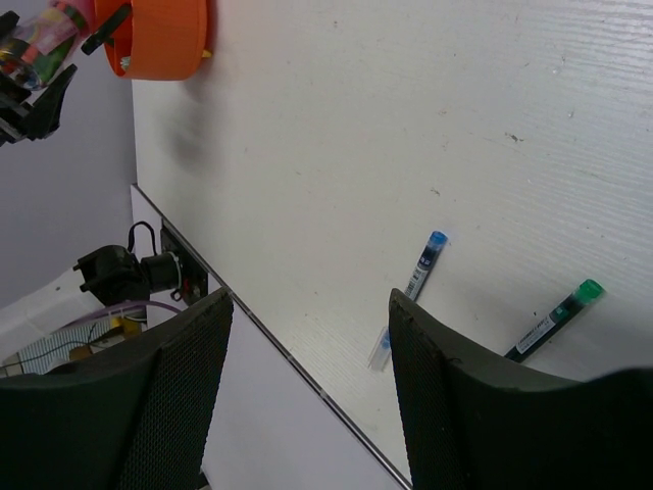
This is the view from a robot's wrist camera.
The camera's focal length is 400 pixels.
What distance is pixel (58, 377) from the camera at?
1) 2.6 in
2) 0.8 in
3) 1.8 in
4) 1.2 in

1

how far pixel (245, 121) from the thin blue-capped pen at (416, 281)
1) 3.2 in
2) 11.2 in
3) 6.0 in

2

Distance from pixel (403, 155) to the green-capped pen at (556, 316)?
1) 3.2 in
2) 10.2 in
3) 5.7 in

3

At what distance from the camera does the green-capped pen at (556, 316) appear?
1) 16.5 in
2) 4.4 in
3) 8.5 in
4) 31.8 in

3

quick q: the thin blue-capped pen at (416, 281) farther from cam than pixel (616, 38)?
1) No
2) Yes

2

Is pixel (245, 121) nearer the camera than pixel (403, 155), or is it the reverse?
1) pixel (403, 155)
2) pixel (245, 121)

1

